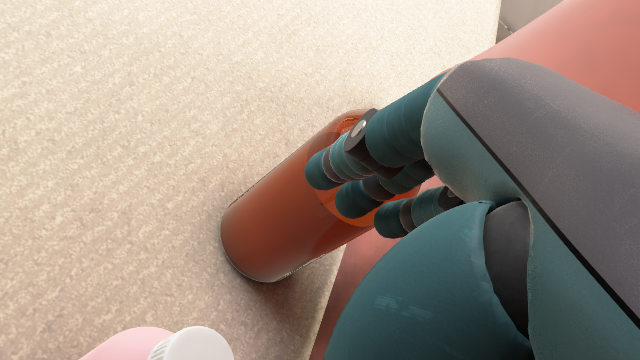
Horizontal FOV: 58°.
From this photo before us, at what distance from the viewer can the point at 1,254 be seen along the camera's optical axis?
1.039 feet

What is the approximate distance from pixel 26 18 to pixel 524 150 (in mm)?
394

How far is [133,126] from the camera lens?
404mm

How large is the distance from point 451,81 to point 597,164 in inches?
2.10

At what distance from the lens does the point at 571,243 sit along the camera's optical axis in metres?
0.07

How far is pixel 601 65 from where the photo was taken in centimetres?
30.8

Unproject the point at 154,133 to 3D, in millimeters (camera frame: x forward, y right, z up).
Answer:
(412, -119, 33)

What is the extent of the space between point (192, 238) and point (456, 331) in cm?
33.3

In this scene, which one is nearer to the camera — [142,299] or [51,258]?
[51,258]

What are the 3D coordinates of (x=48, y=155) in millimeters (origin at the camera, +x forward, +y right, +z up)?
(357, -169, 15)

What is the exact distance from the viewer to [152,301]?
1.173ft

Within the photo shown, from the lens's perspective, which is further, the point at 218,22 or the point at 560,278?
the point at 218,22

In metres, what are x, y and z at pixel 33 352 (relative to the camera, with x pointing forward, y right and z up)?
(0.306, -0.153, -0.092)

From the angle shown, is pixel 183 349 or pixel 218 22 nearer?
pixel 183 349

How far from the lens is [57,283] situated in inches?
12.91

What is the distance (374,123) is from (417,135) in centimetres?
1.9

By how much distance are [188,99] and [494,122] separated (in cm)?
37.5

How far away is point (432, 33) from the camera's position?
740 mm

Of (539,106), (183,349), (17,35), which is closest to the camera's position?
(539,106)

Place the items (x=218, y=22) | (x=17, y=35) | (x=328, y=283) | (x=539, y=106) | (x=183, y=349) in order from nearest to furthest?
(x=539, y=106), (x=183, y=349), (x=17, y=35), (x=328, y=283), (x=218, y=22)

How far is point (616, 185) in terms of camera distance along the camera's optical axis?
68mm

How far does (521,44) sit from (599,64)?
11.7 cm

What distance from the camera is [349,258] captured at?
1.487 ft
